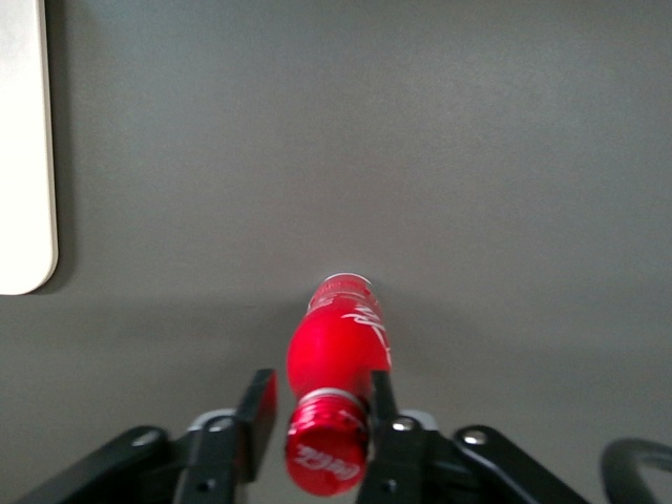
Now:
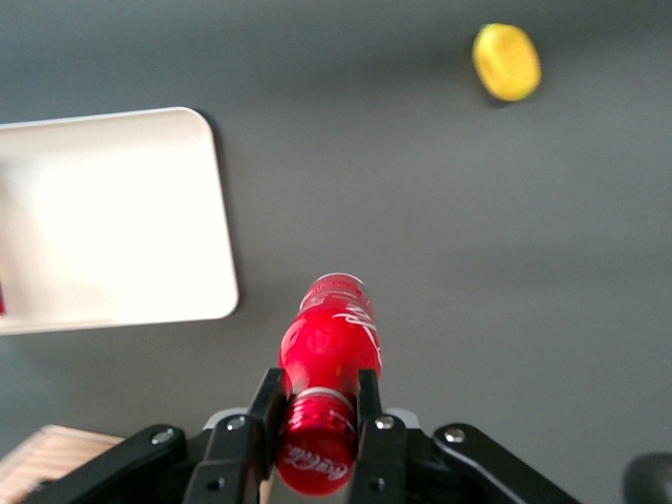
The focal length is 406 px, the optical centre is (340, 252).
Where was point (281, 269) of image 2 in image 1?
[133, 219]
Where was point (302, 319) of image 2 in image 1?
moved
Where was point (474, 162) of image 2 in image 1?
[476, 73]
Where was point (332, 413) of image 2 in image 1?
moved
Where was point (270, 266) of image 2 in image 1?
[115, 211]
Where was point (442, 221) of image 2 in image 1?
[413, 168]
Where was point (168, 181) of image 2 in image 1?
out of view
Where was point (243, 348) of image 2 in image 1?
[53, 349]
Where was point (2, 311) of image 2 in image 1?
out of view
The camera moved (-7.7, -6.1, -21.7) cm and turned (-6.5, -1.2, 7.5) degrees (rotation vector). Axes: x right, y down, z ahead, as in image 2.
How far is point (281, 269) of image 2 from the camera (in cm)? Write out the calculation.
Same point in image 1: (133, 219)
Lens distortion: small
With the camera's turn undone = (133, 219) rotated by (6.5, 1.2, -7.5) degrees = (136, 200)
Disparity in x = 136 − 281 = -145 px
Pixels from centre = 136 − 340 = -204 px
Depth = (focal length × move right − pixels from centre × move ahead) / disparity = (406 × (-7.7) − (-204) × (-21.7)) / (-145) = (-3126.2 − 4426.8) / (-145) = -7553 / (-145) = 52.1 cm
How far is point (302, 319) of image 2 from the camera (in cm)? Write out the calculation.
Same point in image 1: it moved, so can't triangulate
Depth ≈ 18.5 cm
